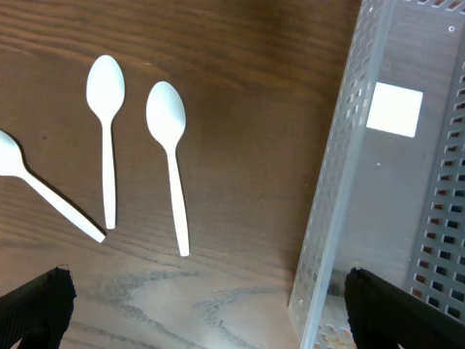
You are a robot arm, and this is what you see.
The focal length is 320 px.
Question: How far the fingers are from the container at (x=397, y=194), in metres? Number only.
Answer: 0.276

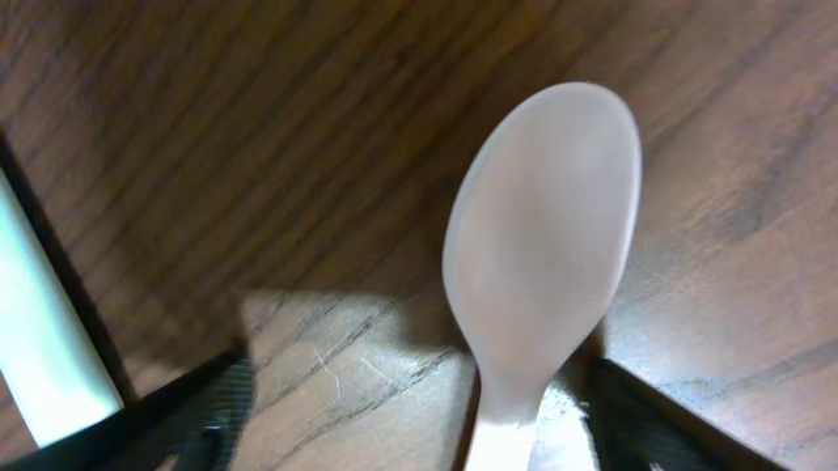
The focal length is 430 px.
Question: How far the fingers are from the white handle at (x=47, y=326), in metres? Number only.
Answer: 0.079

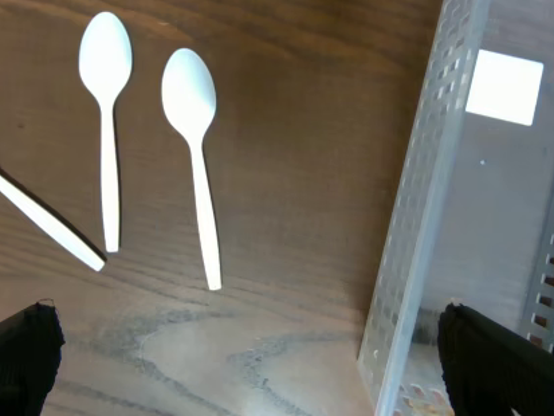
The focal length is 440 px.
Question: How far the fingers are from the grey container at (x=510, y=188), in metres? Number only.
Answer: 0.278

